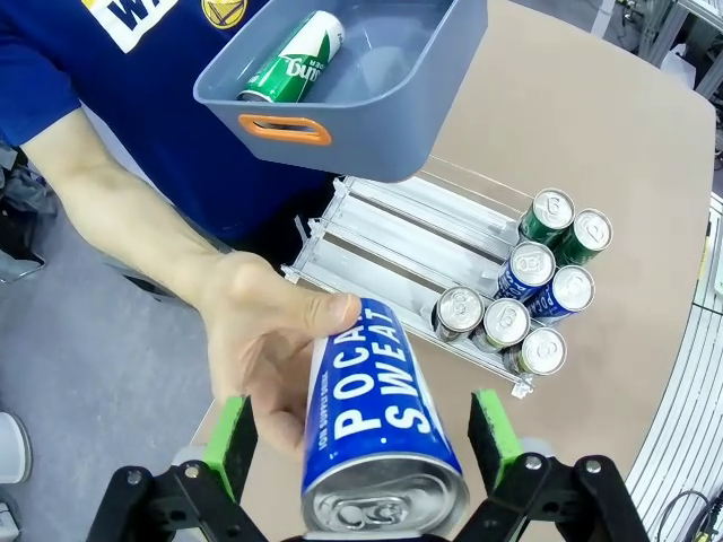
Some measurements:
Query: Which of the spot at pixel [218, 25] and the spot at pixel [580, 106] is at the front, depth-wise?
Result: The spot at pixel [218, 25].
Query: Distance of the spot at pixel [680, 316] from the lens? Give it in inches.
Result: 20.1 in.
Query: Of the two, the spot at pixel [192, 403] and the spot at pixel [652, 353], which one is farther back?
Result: The spot at pixel [192, 403].
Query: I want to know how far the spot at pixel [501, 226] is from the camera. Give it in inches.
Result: 22.7 in.
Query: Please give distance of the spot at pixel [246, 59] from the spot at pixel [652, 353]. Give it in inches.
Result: 25.3 in.
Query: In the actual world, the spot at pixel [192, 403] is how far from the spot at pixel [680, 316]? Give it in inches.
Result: 64.0 in.
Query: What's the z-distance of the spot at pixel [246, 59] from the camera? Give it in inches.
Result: 12.1 in.
